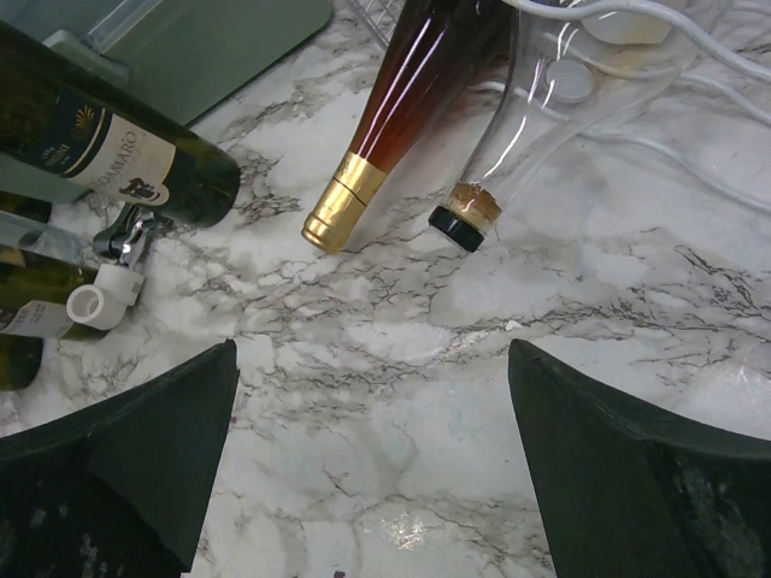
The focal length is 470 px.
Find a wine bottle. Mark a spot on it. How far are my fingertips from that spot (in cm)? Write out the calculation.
Where the fingertips would meet: pixel (370, 354), depth ≈ 14.9 cm
Wine bottle: pixel (39, 283), depth ≈ 40.1 cm
Forward = object depth − fingertip depth = 40.1 − 14.9 = 25.2 cm
Right of the fingertips ≈ -29.5 cm
Down from the fingertips ≈ -2.7 cm
Straight-line distance = √(forward² + right² + down²) = √(25.2² + (-29.5)² + (-2.7)²) = 38.9 cm
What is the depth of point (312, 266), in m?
0.35
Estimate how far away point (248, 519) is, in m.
0.33
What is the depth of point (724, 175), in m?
0.23
